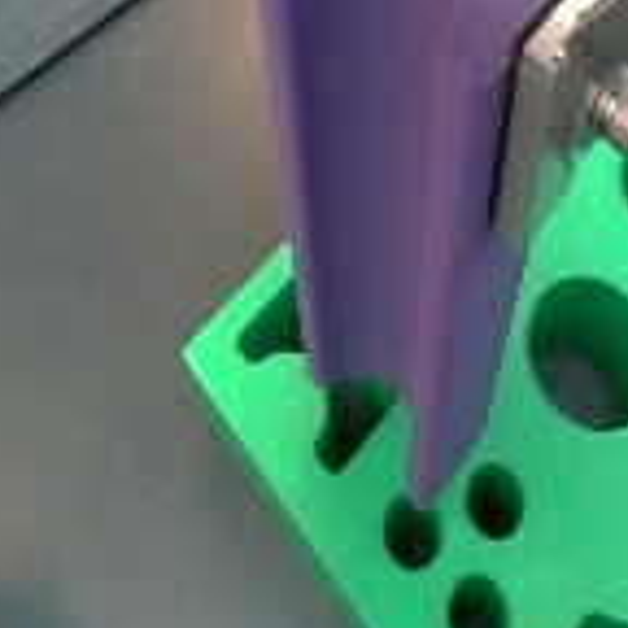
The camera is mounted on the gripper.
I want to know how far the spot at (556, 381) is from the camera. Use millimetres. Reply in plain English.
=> I'd estimate 317mm.
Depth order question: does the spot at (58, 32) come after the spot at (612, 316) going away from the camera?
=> yes
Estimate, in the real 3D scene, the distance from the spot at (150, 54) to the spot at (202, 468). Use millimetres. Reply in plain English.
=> Close to 207mm.
